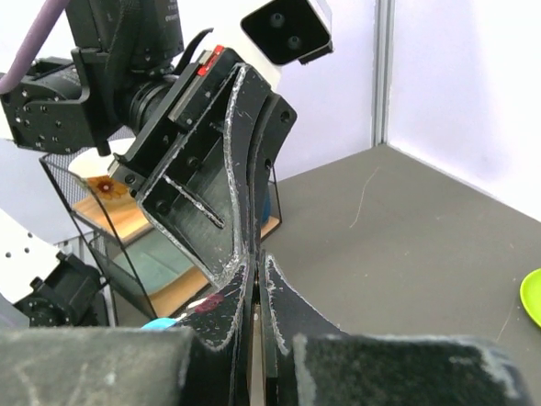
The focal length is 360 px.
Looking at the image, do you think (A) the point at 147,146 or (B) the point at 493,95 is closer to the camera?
(A) the point at 147,146

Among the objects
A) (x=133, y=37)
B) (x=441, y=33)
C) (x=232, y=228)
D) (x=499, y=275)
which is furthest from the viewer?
(x=441, y=33)

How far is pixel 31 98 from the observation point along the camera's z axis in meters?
0.256

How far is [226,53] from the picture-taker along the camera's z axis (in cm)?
19.2

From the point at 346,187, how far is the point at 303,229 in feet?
0.554

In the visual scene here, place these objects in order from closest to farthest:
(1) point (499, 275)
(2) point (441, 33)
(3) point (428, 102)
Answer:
(1) point (499, 275)
(2) point (441, 33)
(3) point (428, 102)

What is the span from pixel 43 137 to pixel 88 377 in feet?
0.965

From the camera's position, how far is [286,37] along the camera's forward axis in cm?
21.2

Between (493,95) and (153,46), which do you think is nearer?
(153,46)

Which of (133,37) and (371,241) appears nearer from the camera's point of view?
(133,37)

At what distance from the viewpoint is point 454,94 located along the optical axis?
0.737m

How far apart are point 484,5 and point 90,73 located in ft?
2.208

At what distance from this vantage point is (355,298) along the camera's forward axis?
535 millimetres

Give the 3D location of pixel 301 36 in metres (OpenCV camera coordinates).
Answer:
(0.018, -0.098, 0.213)

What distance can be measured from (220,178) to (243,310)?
0.361ft

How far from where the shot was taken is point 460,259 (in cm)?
57.5

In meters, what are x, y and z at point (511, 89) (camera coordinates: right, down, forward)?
(0.420, -0.198, 0.630)

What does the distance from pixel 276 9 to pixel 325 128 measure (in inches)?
28.79

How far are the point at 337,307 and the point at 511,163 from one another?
0.441 m

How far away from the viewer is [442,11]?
2.314ft

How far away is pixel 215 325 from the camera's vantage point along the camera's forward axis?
0.079 m

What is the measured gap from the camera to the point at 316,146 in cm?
92.6

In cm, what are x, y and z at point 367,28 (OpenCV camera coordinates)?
(22.4, -40.0, 83.3)
